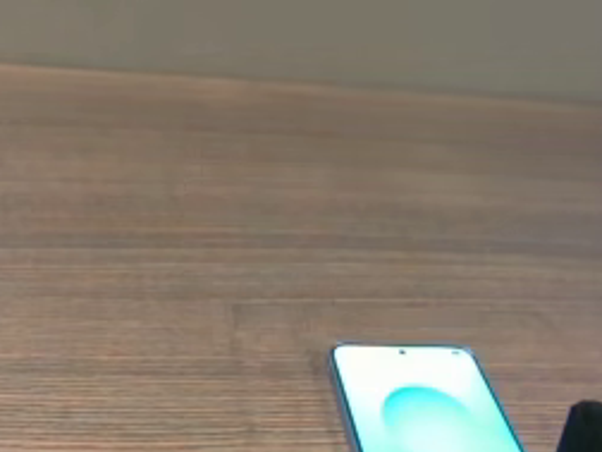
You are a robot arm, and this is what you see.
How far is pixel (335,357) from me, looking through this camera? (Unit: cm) 36.5cm.
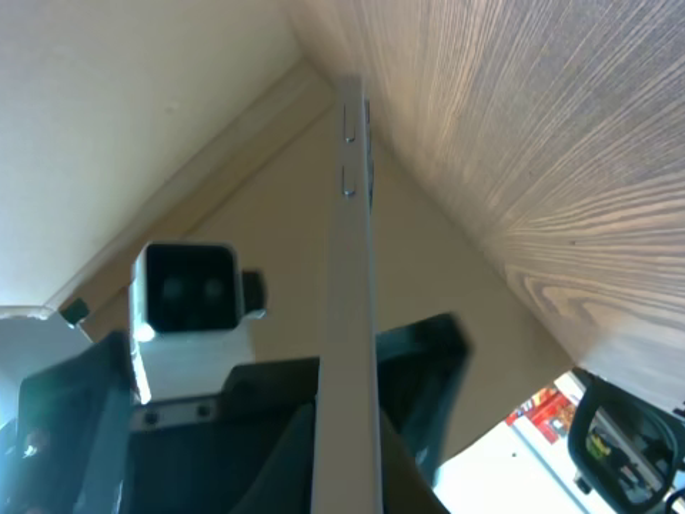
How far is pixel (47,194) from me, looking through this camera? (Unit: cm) 73.7cm.
